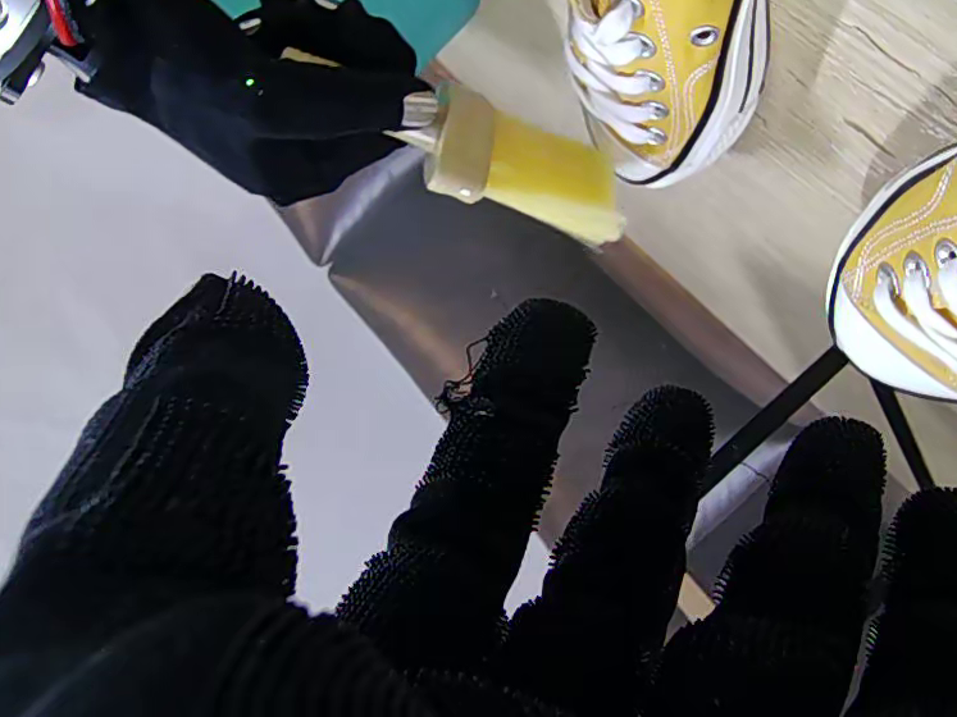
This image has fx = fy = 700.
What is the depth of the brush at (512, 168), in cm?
28.6
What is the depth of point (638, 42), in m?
0.225
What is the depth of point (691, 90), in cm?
24.2
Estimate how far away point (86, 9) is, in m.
0.237
